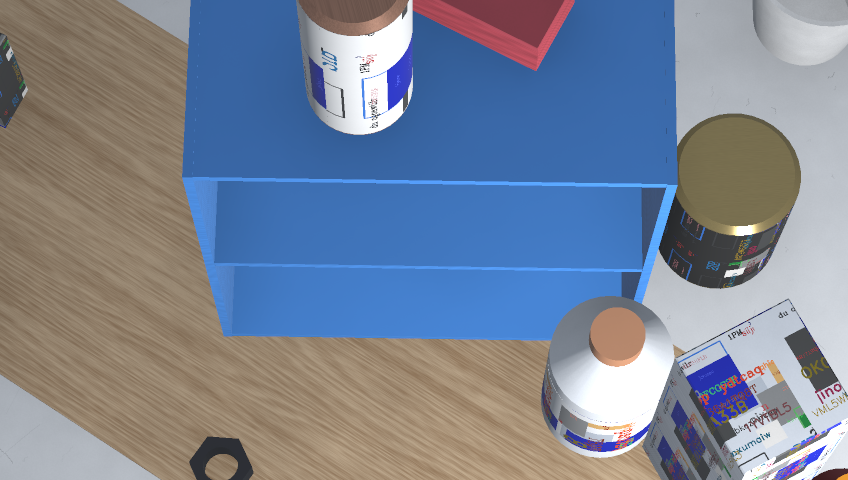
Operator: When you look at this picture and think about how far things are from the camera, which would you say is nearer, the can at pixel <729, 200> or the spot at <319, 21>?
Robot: The spot at <319, 21>
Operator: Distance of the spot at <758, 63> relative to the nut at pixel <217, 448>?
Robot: 0.41 m
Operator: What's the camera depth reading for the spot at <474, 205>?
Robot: 1.37 m
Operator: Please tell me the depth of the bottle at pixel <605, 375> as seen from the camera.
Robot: 1.36 m
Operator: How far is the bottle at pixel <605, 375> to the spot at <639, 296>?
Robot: 0.06 m
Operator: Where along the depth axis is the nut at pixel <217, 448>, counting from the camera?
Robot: 1.45 m
